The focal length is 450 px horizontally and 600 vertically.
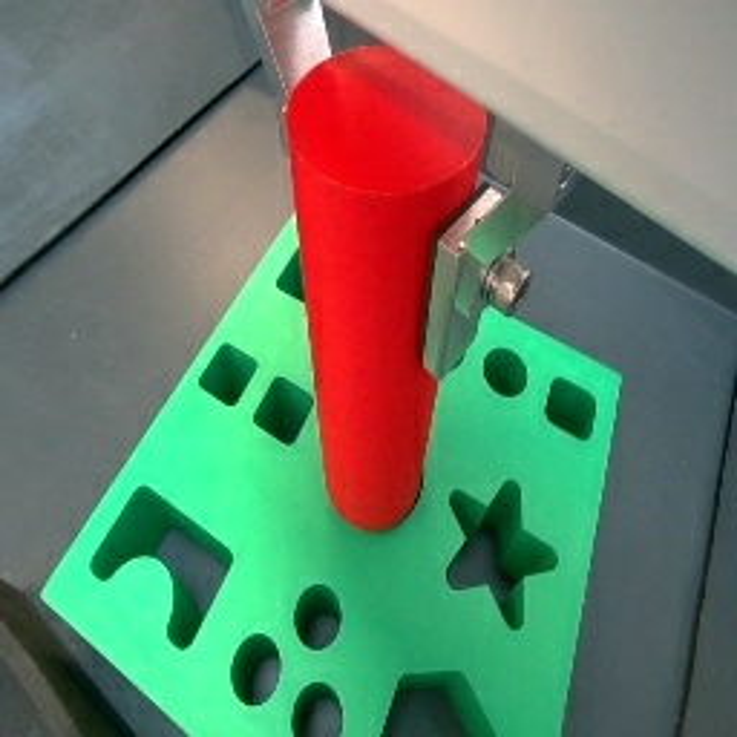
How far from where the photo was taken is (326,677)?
0.646ft

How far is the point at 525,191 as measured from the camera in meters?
0.098

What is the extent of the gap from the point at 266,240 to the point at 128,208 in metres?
0.129

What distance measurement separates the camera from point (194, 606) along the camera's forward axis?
0.239 metres

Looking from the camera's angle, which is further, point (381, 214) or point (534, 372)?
point (534, 372)

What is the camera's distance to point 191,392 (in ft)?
0.844

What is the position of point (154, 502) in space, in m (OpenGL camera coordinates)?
(-0.114, -0.055, -0.246)

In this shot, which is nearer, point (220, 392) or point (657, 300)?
point (220, 392)

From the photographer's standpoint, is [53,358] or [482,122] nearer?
[482,122]

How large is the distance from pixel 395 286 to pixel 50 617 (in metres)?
0.256

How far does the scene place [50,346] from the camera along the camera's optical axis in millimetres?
329

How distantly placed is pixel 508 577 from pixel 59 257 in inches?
15.21

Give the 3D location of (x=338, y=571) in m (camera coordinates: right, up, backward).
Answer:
(-0.011, -0.074, -0.217)

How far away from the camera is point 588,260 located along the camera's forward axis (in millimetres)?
377

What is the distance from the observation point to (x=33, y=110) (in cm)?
36.7

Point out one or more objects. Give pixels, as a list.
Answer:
- board (591, 551)

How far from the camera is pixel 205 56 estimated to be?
17.89 inches

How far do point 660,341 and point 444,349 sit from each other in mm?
293
